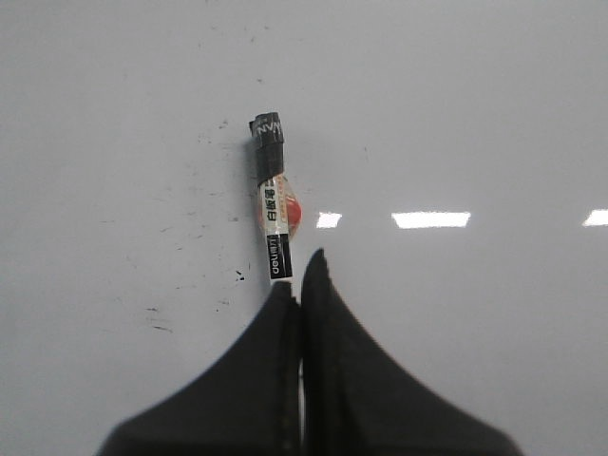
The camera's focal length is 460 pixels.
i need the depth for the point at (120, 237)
32.0 centimetres.
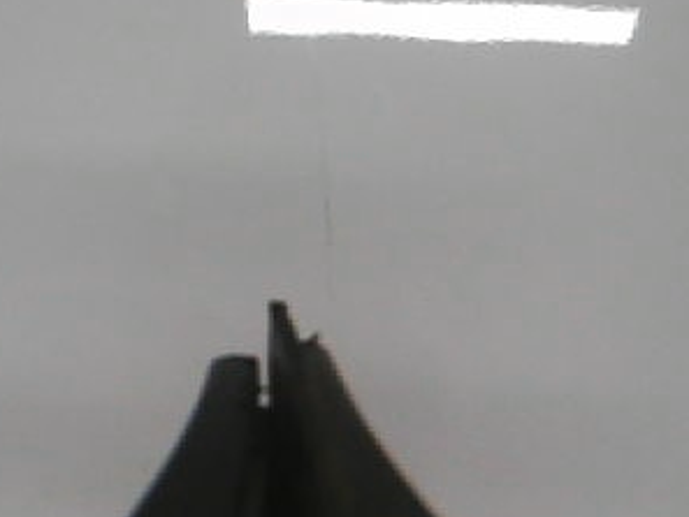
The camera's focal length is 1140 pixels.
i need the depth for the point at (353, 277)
32.5 centimetres.
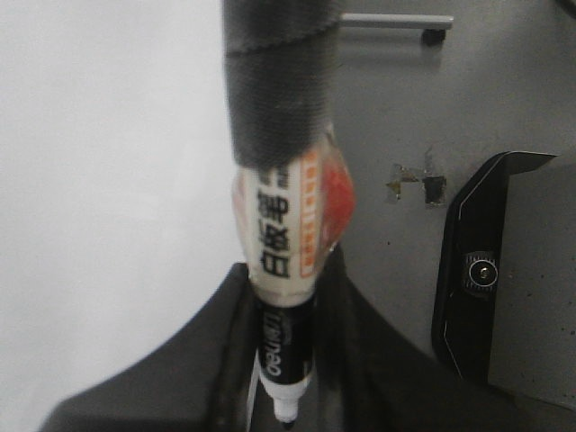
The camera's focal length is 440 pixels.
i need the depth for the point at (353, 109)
114.9 centimetres.
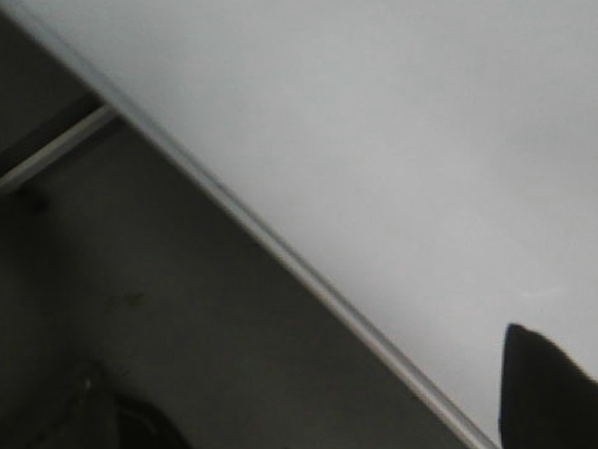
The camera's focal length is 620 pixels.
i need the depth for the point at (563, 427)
9.1 centimetres.
